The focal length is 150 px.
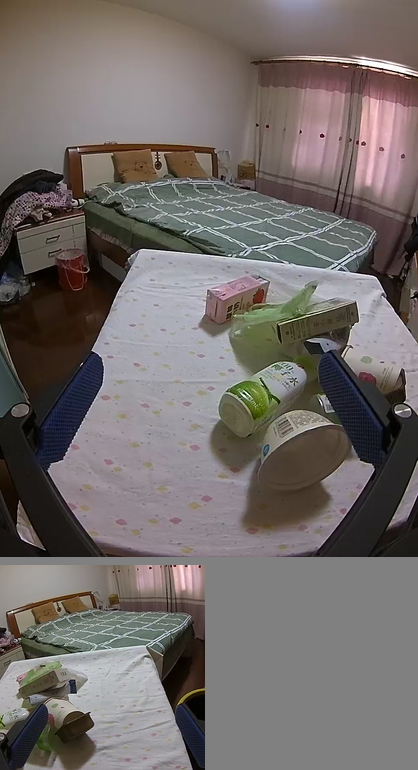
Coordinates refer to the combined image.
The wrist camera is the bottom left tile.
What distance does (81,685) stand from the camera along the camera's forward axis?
0.463 m

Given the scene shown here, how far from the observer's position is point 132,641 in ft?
4.041

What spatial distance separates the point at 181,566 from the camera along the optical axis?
84.87 inches

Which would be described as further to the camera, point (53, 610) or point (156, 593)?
point (156, 593)

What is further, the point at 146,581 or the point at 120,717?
the point at 146,581

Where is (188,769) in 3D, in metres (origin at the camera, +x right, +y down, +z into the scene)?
(0.140, 0.174, 0.187)

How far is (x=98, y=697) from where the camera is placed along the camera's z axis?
1.319 feet

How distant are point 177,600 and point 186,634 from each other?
131.3 centimetres

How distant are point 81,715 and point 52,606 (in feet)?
8.629

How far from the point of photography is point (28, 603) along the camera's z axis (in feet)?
7.511

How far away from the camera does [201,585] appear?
207.3cm

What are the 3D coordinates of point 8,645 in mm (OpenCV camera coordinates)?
(-1359, -308, 1902)

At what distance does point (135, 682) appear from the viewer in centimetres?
43.7

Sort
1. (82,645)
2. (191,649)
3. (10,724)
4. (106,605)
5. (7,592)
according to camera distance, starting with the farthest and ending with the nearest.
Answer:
(106,605)
(191,649)
(7,592)
(82,645)
(10,724)

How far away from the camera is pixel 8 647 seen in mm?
1925

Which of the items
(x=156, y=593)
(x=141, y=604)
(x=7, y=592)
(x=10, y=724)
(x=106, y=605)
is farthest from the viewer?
(x=106, y=605)

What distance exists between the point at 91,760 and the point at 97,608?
3.480m

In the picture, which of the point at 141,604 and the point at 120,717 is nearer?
the point at 120,717

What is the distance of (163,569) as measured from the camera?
240.9 centimetres

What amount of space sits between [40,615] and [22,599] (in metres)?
0.456

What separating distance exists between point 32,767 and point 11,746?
238mm

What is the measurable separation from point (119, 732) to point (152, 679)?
0.206m

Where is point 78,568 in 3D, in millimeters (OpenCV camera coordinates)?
(-541, -2098, 2772)
